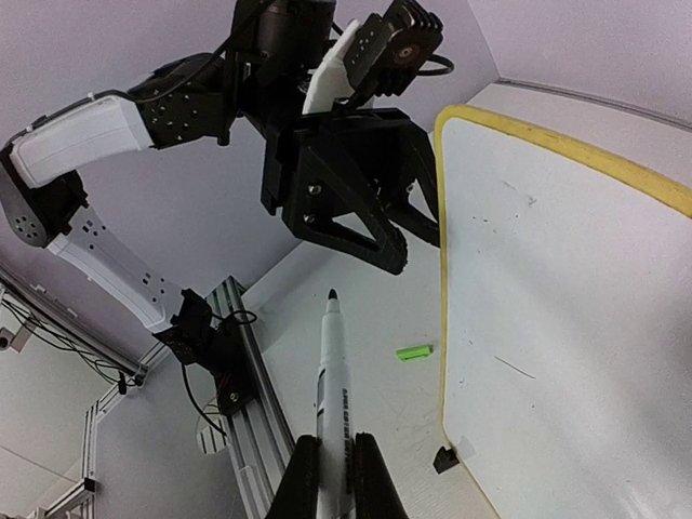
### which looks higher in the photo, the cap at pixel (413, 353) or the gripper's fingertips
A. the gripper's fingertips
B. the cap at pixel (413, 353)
B

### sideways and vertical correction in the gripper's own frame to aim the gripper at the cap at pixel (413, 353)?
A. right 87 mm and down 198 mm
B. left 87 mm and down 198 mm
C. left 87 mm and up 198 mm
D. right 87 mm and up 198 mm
A

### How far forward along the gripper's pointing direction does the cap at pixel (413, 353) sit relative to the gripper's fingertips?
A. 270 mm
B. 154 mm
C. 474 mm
A

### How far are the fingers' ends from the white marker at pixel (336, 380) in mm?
20 mm

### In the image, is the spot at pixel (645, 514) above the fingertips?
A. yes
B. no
B

